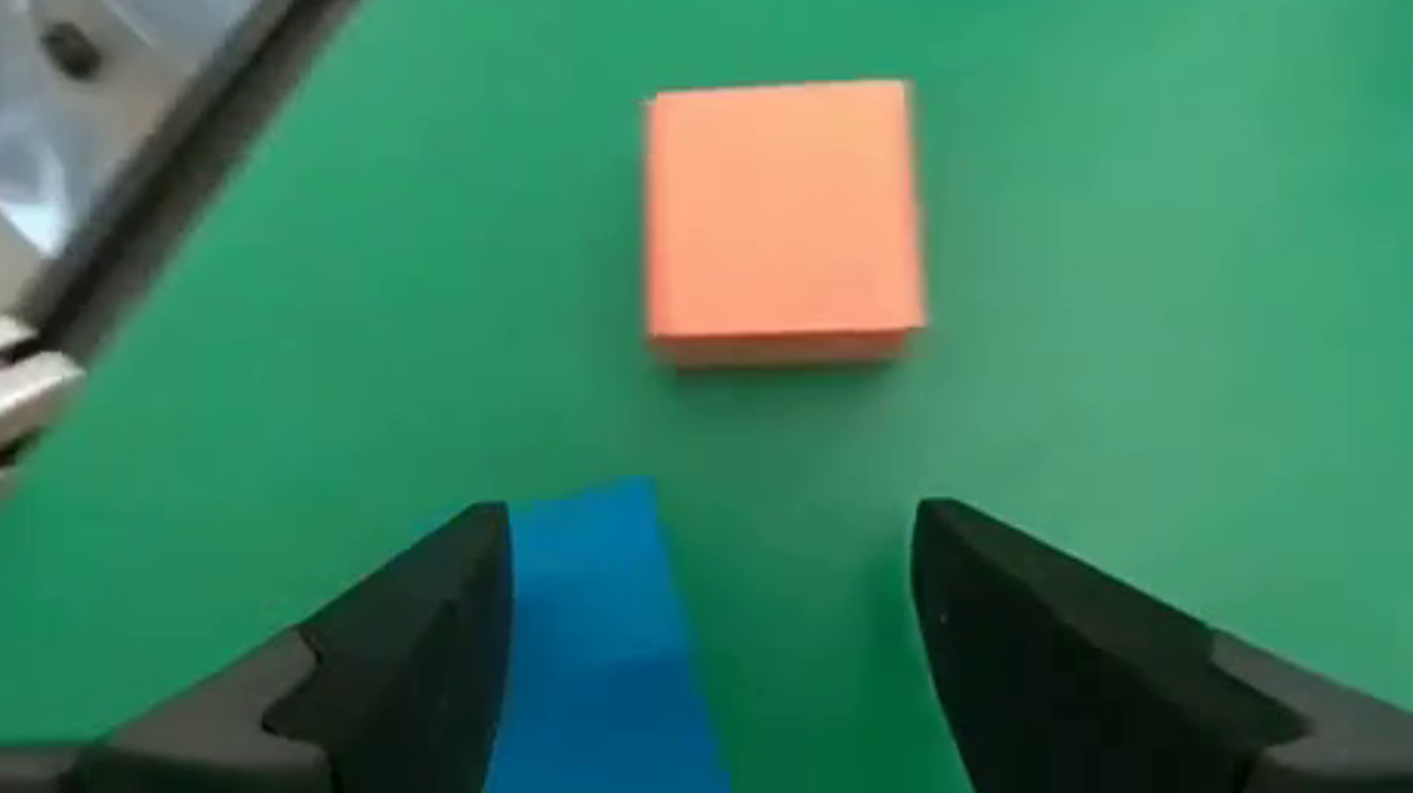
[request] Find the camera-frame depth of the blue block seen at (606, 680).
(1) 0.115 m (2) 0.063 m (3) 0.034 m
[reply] (1)
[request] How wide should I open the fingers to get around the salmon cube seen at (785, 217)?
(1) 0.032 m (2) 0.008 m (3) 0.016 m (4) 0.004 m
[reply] (1)
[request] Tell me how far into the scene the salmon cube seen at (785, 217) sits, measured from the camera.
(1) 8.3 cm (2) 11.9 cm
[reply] (2)
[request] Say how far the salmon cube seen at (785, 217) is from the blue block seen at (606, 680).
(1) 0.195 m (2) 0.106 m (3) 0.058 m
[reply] (3)
